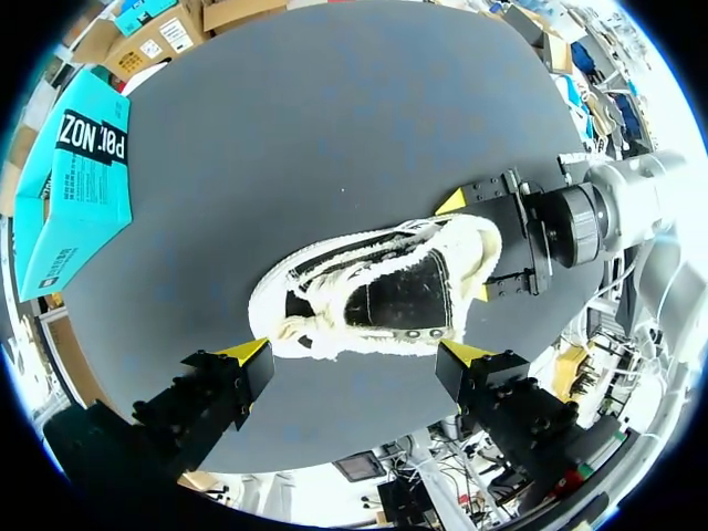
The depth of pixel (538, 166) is 26.5 centimetres.
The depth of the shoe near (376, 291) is 16.5 centimetres.
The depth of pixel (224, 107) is 20.4 centimetres.
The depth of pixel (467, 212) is 25.3 centimetres.
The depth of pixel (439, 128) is 23.9 centimetres.
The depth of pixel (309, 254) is 20.7 centimetres.
